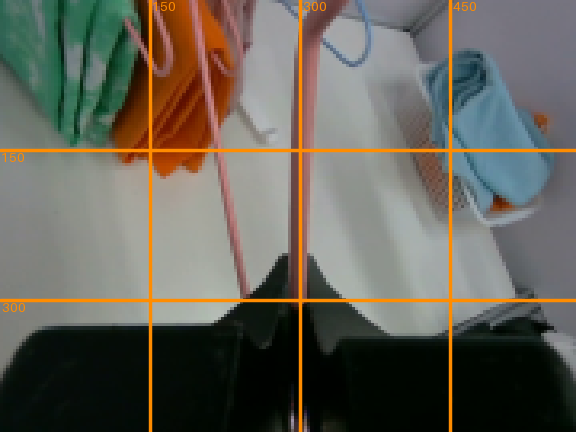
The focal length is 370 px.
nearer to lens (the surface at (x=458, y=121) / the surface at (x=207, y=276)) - The surface at (x=207, y=276).
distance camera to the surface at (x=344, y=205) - 64.2 cm.
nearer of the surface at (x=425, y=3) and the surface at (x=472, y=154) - The surface at (x=472, y=154).
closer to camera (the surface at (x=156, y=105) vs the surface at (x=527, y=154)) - The surface at (x=156, y=105).
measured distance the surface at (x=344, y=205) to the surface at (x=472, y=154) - 26.6 cm.
